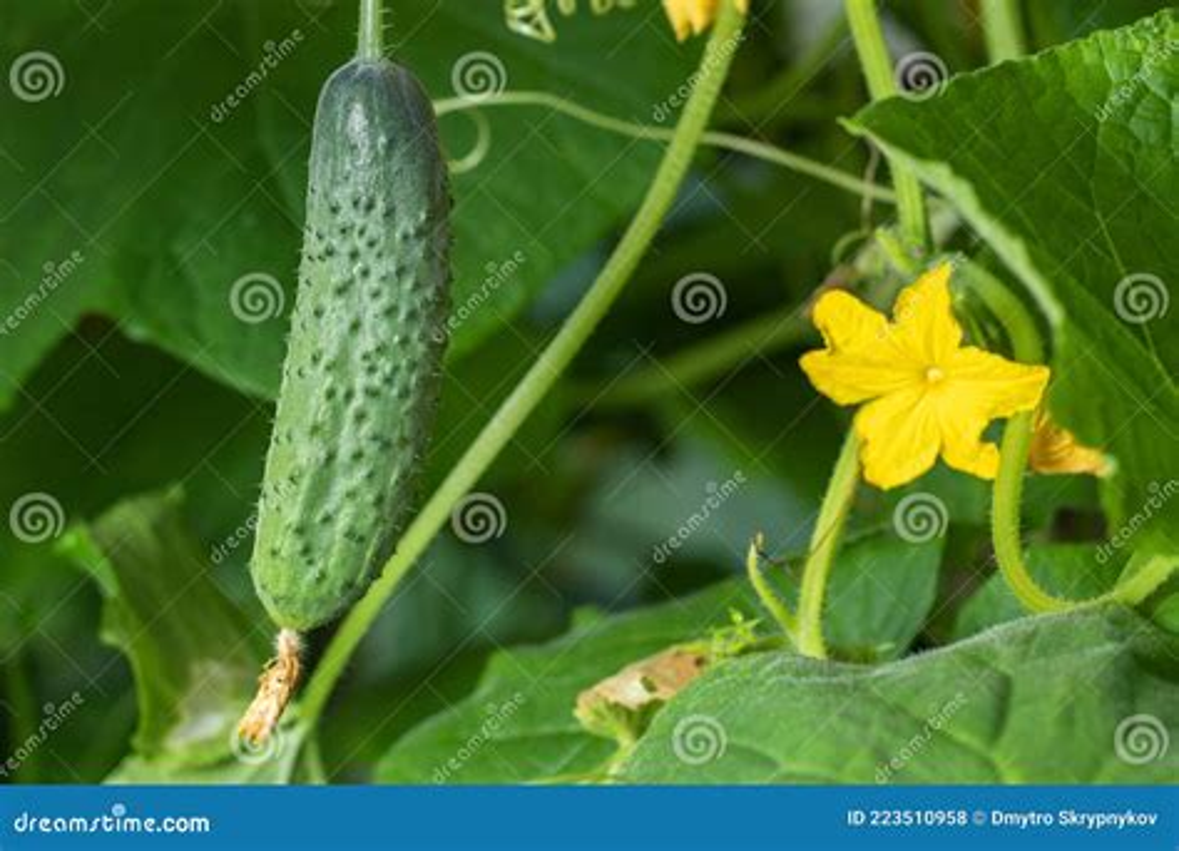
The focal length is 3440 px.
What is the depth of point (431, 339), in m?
0.643
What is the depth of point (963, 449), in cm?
64.8
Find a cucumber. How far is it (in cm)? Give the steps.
Location: (356, 344)
Endpoints: (317, 623), (371, 6)
Span in the image = √((371 - 317)² + (623 - 6)²) = 619 px
Real span ≈ 11.6 cm
Depth = focal length × real span / span in the image = 3440 × 11.6 / 619 = 64.5 cm
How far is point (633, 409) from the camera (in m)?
0.834
